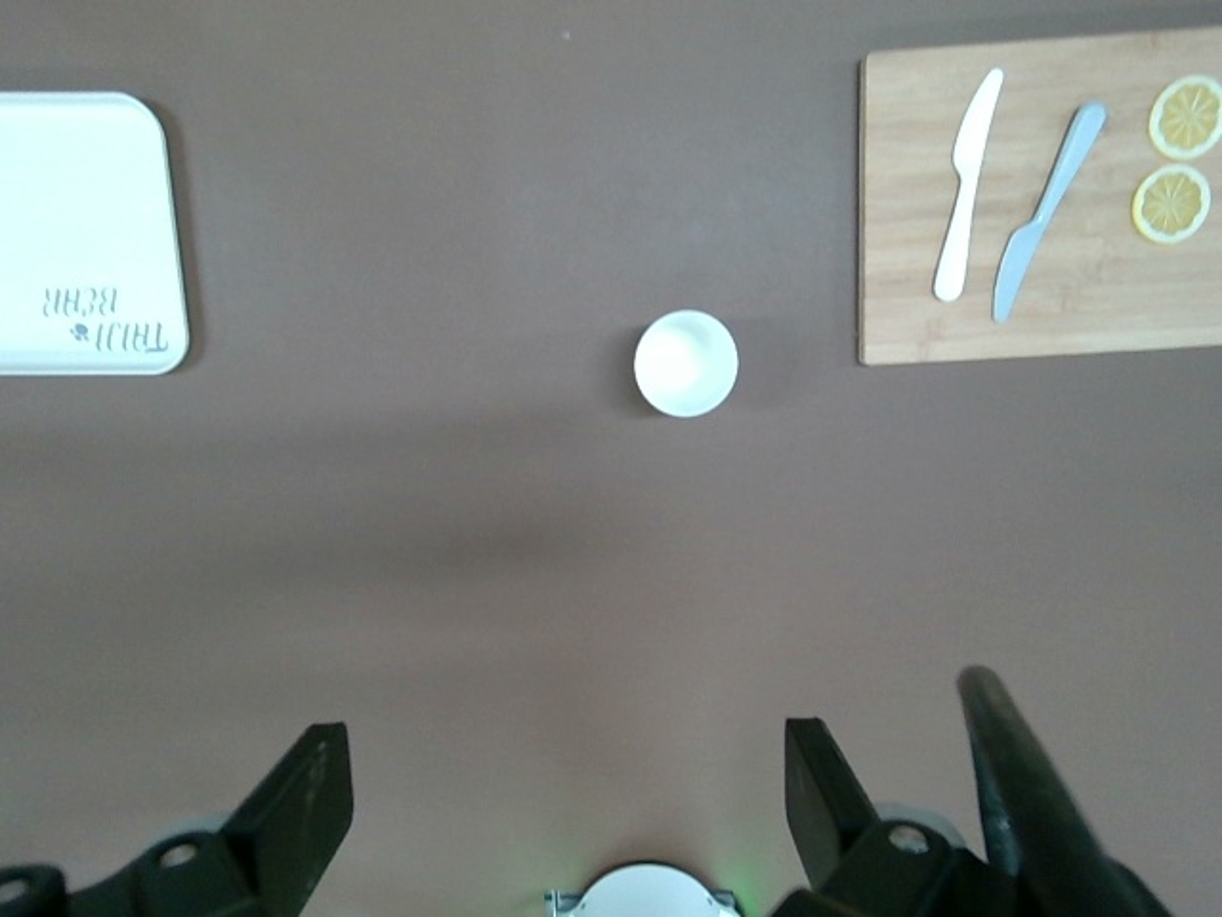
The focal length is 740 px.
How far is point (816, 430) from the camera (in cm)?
63.5
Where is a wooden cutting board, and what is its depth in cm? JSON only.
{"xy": [1100, 291], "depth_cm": 59.5}
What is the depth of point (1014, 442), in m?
0.634
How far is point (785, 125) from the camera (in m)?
0.584
